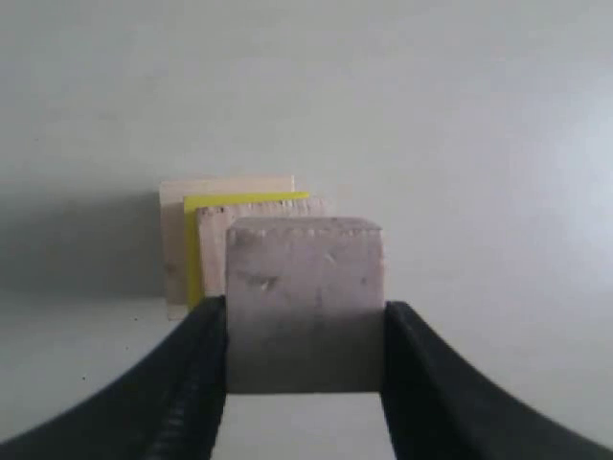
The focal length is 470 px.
Checking: how far is the column @ column 207, row 244 from my camera right now?
(A) 170 mm (B) 86 mm
A
What's the range from the camera to the greyish cube @ column 305, row 298?
(A) 109 mm (B) 219 mm (C) 27 mm (D) 54 mm
A
Compared to the point at column 177, row 38, how much farther from the lens is the point at column 601, row 66?
(A) 82 mm (B) 158 mm (C) 42 mm
A
The point at column 409, row 20 — depth?
(A) 658 mm (B) 396 mm (C) 238 mm (D) 1094 mm
B
